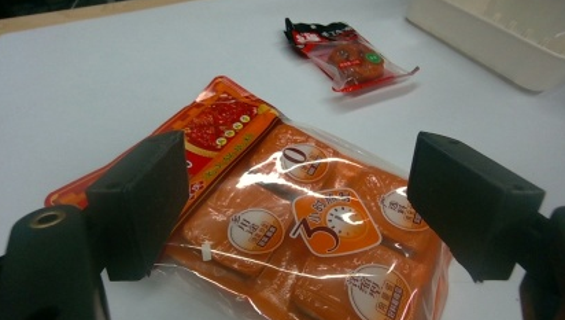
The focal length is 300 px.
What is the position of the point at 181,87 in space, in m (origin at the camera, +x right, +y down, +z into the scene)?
(-0.101, -0.073, 0.297)

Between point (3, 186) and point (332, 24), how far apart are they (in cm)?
39.3

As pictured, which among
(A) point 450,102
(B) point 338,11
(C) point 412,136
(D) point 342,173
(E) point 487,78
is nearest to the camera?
(D) point 342,173

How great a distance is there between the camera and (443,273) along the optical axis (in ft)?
0.62

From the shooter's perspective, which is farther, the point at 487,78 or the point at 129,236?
the point at 487,78

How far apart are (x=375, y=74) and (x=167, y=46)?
0.24 meters

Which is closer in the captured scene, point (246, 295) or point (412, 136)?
point (246, 295)

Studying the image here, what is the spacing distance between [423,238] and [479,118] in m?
0.20

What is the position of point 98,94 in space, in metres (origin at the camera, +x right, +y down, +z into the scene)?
(-0.173, -0.062, 0.278)

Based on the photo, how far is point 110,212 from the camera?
6.8 cm

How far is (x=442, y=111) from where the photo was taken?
320 mm

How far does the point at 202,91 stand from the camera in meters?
0.29

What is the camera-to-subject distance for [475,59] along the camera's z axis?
38.9 centimetres

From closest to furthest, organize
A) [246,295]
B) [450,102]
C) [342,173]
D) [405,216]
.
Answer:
[246,295]
[405,216]
[342,173]
[450,102]

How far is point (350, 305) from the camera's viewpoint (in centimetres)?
15.4

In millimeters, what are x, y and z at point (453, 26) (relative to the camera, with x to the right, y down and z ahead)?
(224, -174, 389)

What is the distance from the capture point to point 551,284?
2.45 inches

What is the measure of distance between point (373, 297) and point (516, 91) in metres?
0.35

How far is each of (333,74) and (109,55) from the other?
0.24m

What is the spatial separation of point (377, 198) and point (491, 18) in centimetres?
43.2

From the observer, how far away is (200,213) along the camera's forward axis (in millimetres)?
193

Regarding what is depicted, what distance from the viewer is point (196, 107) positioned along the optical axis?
27.6 centimetres

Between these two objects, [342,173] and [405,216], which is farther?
[342,173]
